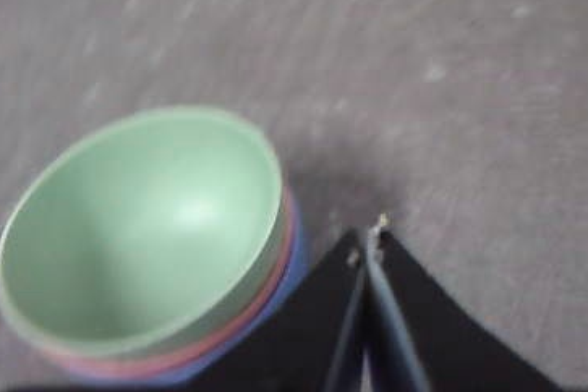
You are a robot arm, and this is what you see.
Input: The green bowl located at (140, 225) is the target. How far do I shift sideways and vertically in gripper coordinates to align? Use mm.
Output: 144 mm left, then 167 mm down
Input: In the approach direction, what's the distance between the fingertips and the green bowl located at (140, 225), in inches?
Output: 11.4 in
